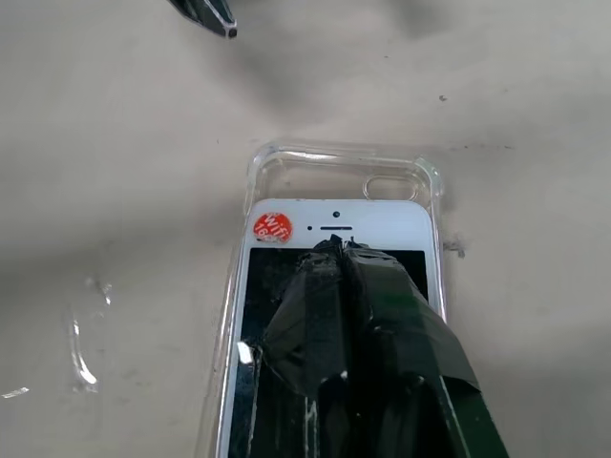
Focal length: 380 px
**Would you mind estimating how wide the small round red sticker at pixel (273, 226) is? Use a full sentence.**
From the image, the width of the small round red sticker at pixel (273, 226) is estimated at 0.5 inches.

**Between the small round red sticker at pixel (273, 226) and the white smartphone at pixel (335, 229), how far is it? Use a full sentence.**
The estimated distance from the small round red sticker at pixel (273, 226) to the white smartphone at pixel (335, 229) is 0.7 inches.

